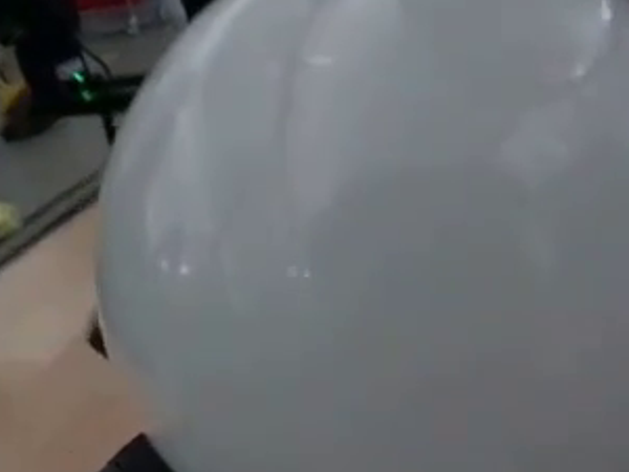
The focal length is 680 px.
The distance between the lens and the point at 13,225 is 284 centimeters.
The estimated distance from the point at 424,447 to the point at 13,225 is 307 centimeters.
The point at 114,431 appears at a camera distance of 27 centimeters.
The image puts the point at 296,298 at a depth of 5 centimeters.
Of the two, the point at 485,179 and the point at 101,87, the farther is the point at 101,87.
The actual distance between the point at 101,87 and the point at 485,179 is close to 77 centimeters.
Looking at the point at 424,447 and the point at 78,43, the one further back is the point at 78,43.
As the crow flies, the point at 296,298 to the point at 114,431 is 24 centimeters.
